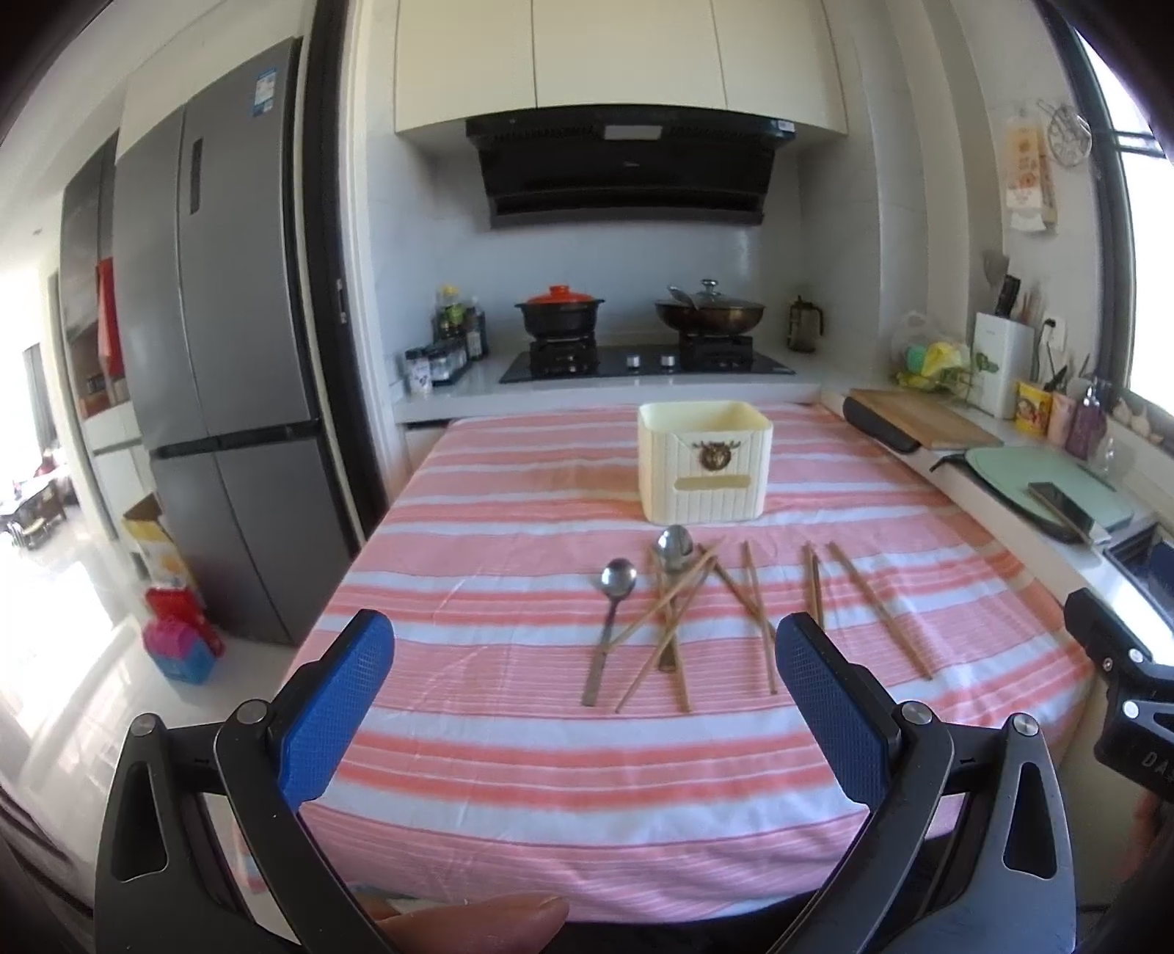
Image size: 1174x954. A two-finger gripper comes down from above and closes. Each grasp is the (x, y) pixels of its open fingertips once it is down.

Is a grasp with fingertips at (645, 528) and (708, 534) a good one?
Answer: No

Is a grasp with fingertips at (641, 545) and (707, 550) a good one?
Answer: Yes

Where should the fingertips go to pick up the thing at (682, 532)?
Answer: [[646, 546], [701, 553]]

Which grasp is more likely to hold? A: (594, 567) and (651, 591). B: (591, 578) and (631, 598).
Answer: A

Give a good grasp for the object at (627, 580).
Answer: [[593, 580], [645, 580]]

